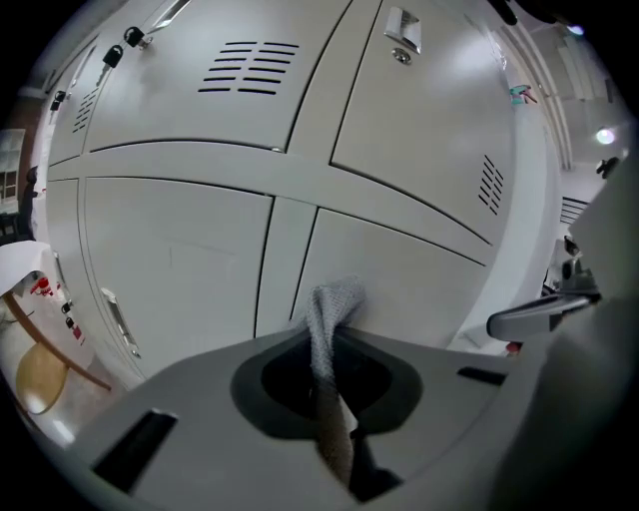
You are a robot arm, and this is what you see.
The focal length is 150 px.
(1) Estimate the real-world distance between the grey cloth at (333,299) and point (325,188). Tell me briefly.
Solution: The segment joining the grey cloth at (333,299) and point (325,188) has a length of 7.5 cm.
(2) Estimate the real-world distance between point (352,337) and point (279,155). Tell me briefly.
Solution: The segment joining point (352,337) and point (279,155) has a length of 12.2 cm.
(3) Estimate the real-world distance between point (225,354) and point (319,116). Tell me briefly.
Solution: The segment joining point (225,354) and point (319,116) has a length of 15.1 cm.
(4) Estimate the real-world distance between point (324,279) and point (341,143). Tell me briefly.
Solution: The segment joining point (324,279) and point (341,143) has a length of 9.9 cm.
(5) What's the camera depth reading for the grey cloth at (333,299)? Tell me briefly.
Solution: The grey cloth at (333,299) lies at roughly 10.0 cm from the camera.
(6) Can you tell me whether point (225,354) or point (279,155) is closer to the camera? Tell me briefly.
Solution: Comparing point (225,354) with point (279,155), the nearer to the camera is point (225,354).
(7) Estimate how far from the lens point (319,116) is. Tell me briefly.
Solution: The z-distance from the camera to point (319,116) is 7.7 cm.
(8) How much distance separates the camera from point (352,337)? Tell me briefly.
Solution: The camera sees point (352,337) at a depth of 8.3 cm.
